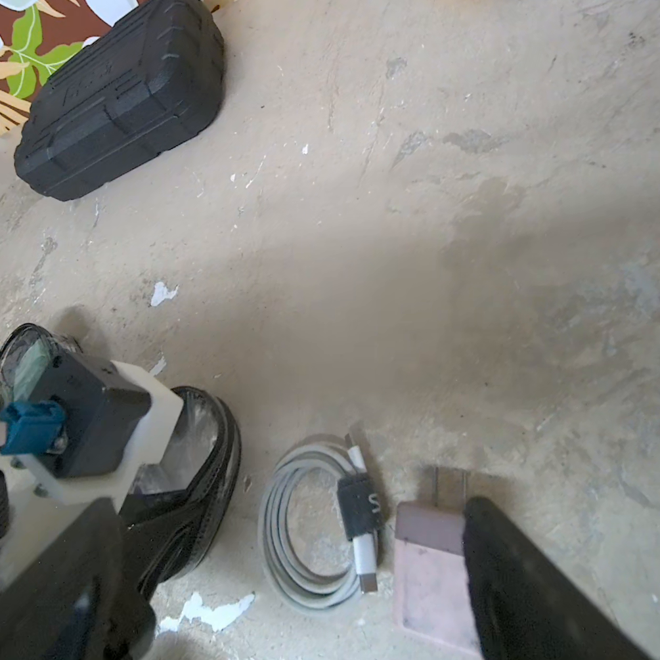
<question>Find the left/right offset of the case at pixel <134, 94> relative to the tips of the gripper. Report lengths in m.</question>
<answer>0.137 meters to the left to line up with the case at pixel <134, 94>.</answer>
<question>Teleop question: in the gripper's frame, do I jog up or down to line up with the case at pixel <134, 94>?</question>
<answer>In the gripper's own frame, the vertical direction toward the case at pixel <134, 94> is up.</answer>
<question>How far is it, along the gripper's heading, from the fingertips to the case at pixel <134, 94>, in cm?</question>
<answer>Still 34.8 centimeters.</answer>
